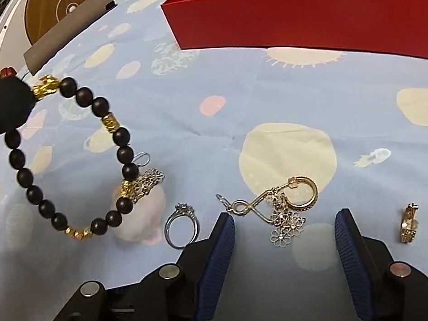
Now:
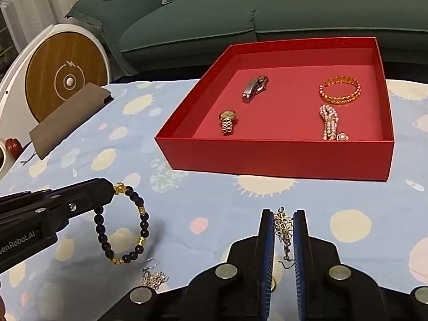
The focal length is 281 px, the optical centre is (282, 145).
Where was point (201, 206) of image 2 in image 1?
[215, 83]
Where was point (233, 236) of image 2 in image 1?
[259, 117]
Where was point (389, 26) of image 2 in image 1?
out of view
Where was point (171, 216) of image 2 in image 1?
[175, 99]
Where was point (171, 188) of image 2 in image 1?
[178, 69]
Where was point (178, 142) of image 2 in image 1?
[192, 6]
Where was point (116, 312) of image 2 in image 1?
on the gripper
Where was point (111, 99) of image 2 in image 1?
[114, 5]
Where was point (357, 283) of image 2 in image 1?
on the gripper
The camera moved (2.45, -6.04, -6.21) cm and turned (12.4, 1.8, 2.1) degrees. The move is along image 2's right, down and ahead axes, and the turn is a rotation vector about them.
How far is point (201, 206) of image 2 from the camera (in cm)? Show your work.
Match in image 1: (215, 83)
Lens distortion: too large to triangulate
Estimated depth: about 26.5 cm
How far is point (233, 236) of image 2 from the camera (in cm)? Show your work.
Match in image 1: (259, 117)
Lens distortion: too large to triangulate
Estimated depth: about 23.4 cm
